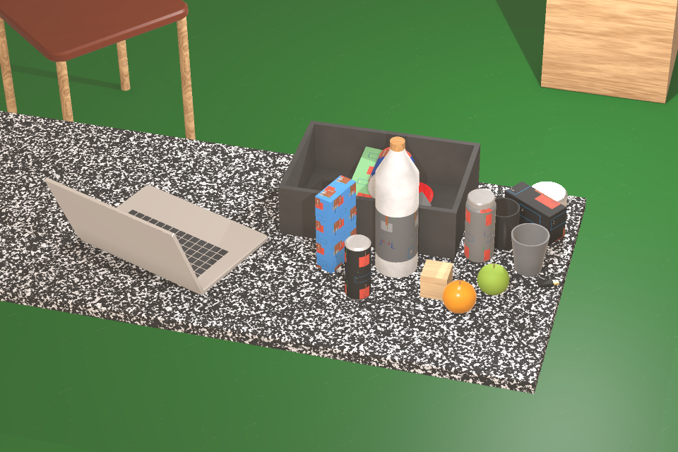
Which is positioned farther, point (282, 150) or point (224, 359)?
point (282, 150)

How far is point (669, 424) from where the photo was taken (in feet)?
13.611

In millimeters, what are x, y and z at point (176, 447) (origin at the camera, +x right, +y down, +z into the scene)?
(-382, 522, 4109)

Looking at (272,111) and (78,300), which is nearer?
(78,300)

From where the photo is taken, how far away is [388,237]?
3.531 m

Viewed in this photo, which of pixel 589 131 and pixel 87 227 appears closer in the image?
pixel 87 227

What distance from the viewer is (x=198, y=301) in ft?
11.598

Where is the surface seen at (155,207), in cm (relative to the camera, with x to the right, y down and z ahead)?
(-39.8, -3.9, 377.2)

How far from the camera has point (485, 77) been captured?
212.14 inches

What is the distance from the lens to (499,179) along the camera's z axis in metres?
4.957

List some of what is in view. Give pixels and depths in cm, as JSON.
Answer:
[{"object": "mug", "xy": [505, 222], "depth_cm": 361.3}, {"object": "can", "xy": [357, 267], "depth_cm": 347.5}]

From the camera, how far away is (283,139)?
16.832 feet

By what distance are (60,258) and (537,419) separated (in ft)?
4.077

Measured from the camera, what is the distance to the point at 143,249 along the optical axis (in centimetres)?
353.3

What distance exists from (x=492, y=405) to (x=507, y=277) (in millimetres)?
769

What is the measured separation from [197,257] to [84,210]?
25.7 centimetres

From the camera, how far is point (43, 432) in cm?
415.4

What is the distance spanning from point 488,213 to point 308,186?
0.481 meters
